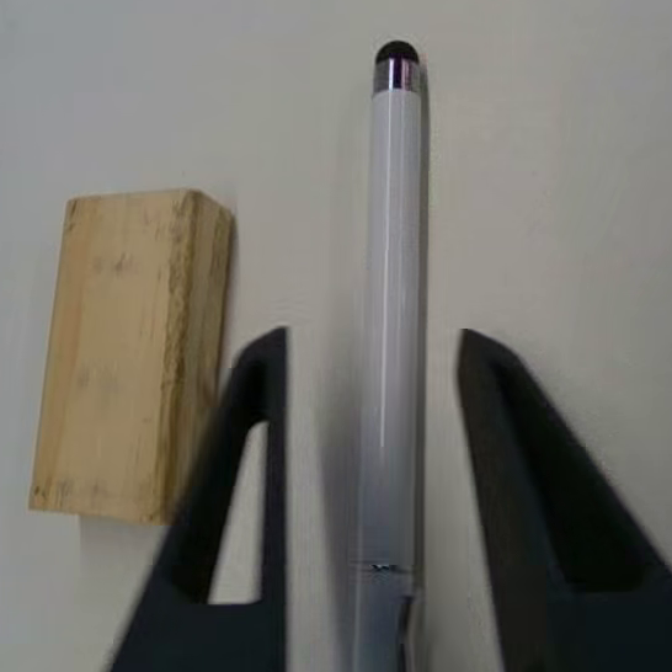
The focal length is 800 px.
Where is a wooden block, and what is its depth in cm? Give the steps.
Position in the image: (134, 355)
Edge pixels: (113, 520), (154, 191)
Span in the image = sqrt((154 - 113)^2 + (520 - 191)^2) = 332 px
Real span: about 5.8 cm
Depth = focal length * real span / span in the image = 800 * 5.8 / 332 = 14.0 cm
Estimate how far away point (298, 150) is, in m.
0.153
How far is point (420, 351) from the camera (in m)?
0.137
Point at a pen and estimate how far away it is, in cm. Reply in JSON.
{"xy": [392, 305], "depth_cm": 13.4}
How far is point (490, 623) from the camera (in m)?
0.124
